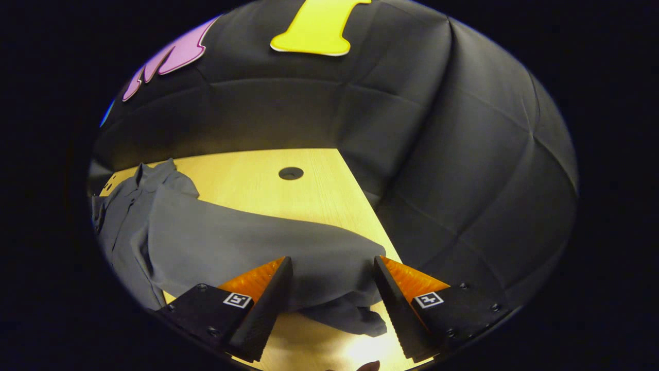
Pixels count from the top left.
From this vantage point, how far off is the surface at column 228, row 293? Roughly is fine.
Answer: 0.06 metres
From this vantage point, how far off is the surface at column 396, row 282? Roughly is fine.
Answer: 0.09 metres
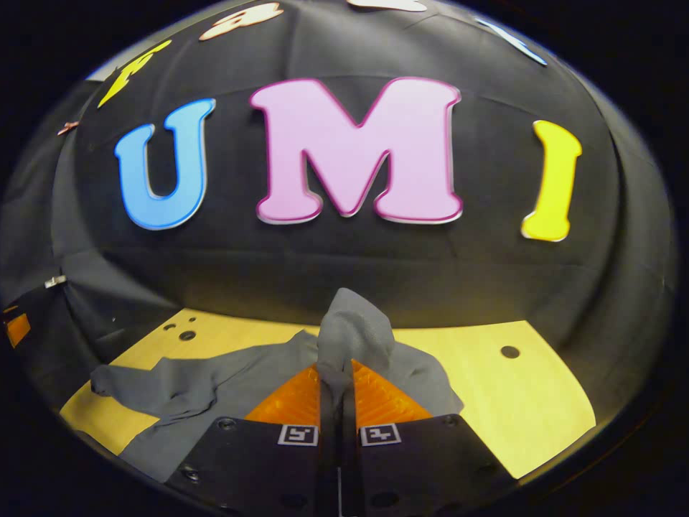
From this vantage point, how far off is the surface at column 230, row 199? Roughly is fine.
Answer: 0.38 metres
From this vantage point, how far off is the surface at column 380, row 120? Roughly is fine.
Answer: 0.31 metres
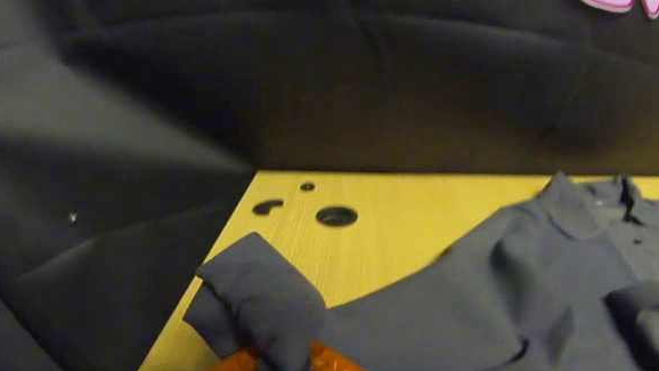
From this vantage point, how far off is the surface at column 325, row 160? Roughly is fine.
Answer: 0.56 metres
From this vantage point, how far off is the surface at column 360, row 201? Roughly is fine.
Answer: 0.50 metres
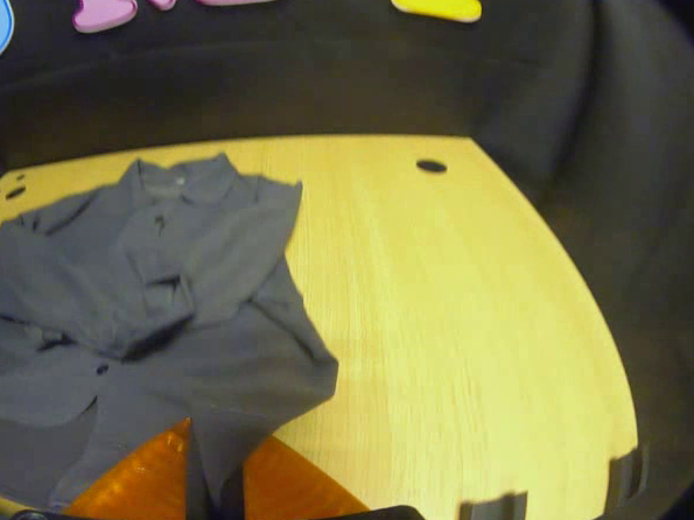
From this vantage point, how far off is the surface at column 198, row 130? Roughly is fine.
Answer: 0.64 metres
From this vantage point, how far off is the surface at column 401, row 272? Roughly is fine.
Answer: 0.42 metres
